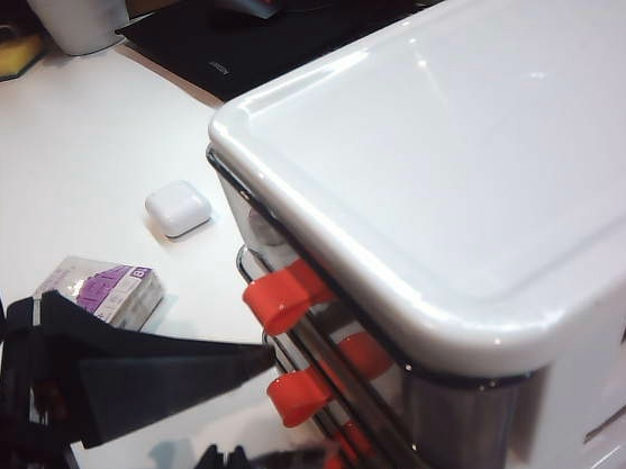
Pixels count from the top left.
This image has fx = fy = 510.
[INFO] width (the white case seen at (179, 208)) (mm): 40
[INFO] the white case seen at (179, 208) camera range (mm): 390
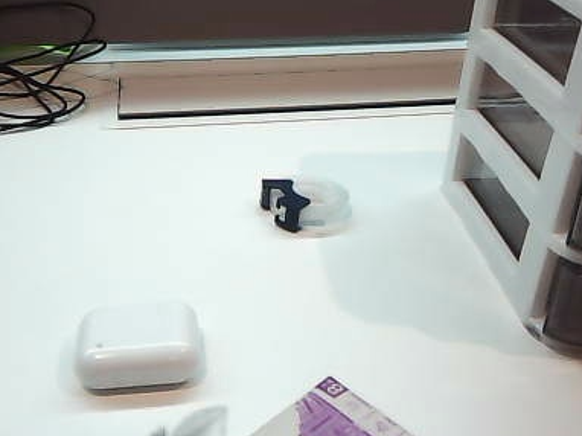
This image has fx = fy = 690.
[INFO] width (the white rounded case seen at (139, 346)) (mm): 38
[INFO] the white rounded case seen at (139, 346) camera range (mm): 300
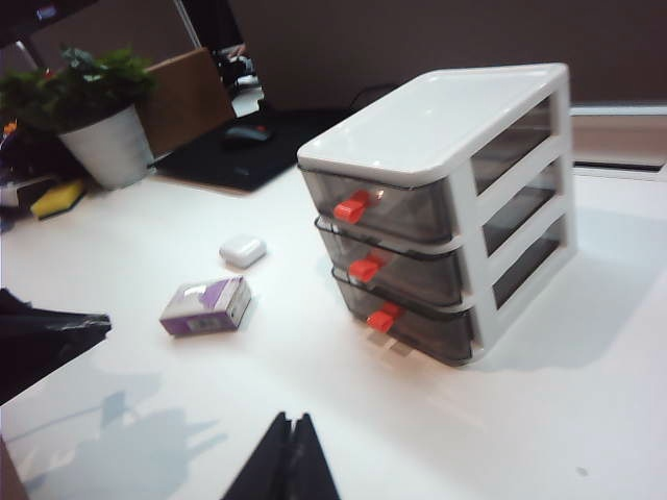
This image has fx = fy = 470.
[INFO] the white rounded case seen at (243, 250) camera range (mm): 544
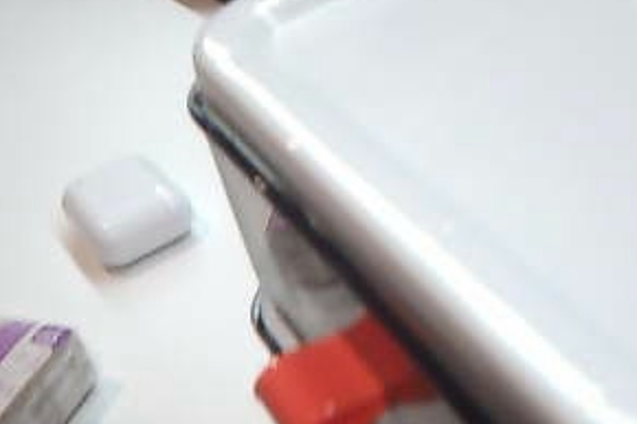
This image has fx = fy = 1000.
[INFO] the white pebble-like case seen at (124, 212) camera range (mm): 389
